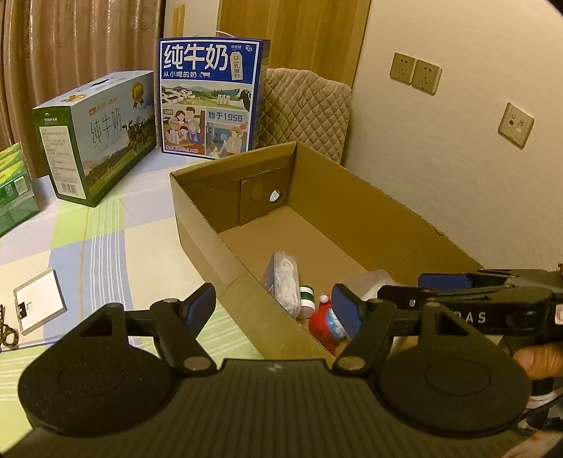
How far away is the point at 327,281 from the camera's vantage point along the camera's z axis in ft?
1.208

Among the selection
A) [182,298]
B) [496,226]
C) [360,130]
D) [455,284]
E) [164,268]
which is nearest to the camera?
[455,284]

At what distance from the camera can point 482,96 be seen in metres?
0.457

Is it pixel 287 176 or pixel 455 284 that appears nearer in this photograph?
pixel 455 284

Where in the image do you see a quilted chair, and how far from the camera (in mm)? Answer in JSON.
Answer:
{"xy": [306, 106], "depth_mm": 699}

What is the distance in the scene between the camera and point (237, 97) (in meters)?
0.485

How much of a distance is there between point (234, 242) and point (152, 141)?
15.12 inches

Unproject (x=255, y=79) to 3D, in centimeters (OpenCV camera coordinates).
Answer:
(-3.7, -28.3, 45.7)

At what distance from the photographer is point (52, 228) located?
355mm

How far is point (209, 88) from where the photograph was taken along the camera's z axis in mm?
477

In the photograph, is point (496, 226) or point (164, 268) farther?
point (496, 226)

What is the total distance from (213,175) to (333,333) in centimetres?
24.3

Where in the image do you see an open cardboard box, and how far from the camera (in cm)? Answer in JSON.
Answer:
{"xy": [197, 211], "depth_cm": 25.0}

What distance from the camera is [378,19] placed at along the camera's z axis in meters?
0.617

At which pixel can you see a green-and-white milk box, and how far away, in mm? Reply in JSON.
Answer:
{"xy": [99, 134], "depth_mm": 377}

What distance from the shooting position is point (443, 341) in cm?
6.1

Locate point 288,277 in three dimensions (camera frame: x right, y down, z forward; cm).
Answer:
(1.5, 6.1, 29.9)

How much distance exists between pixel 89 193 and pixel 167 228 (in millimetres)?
175

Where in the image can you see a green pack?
(14, 190)

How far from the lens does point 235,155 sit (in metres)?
0.343

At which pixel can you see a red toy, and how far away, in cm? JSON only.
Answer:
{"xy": [326, 324], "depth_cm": 27.0}

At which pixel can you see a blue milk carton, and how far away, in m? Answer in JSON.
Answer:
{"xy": [211, 99], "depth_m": 0.492}

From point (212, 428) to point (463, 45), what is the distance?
2.729ft
